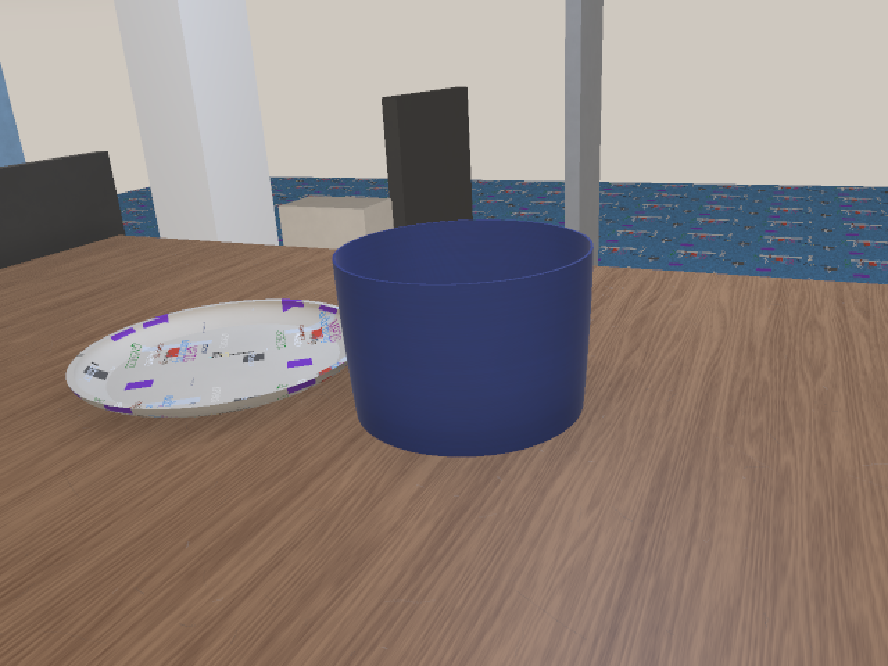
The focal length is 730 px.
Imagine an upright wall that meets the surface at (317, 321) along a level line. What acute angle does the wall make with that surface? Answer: 60°
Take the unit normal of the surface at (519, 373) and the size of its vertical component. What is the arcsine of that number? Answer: 3°
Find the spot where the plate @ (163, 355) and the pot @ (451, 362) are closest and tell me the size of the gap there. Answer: 0.012 metres
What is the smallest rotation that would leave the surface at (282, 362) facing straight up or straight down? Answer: 0°
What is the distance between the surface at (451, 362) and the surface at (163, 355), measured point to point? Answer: 0.297 metres
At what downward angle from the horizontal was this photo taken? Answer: 21°
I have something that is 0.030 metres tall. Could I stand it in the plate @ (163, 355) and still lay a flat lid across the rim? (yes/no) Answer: No
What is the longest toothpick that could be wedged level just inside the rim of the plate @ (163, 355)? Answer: 0.211 metres
